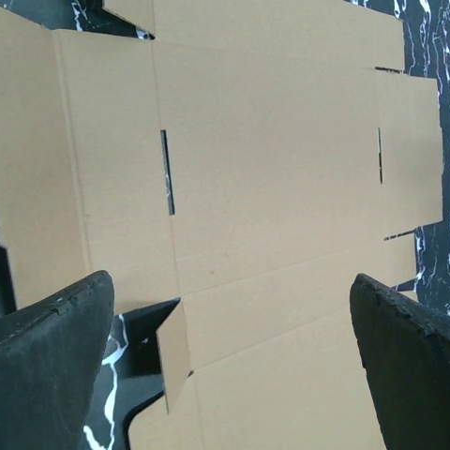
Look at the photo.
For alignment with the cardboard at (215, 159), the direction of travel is left.
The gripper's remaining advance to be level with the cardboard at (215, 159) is 156 millimetres.
